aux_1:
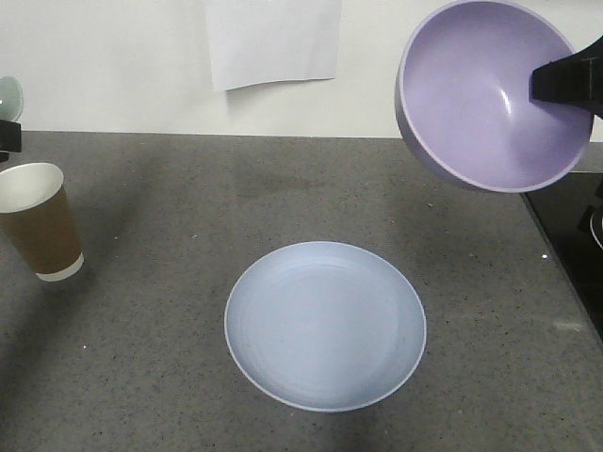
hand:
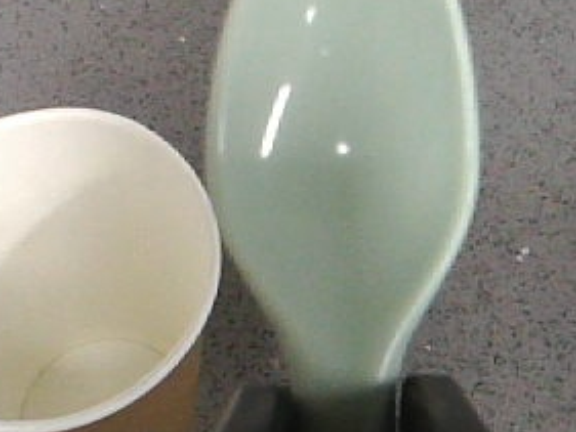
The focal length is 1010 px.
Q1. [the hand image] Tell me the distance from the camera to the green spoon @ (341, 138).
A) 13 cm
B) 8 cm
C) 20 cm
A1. A) 13 cm

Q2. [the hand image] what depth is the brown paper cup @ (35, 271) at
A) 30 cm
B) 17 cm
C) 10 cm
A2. A) 30 cm

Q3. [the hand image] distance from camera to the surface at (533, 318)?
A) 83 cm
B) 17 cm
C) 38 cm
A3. C) 38 cm

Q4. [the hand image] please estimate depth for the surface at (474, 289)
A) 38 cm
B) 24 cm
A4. A) 38 cm

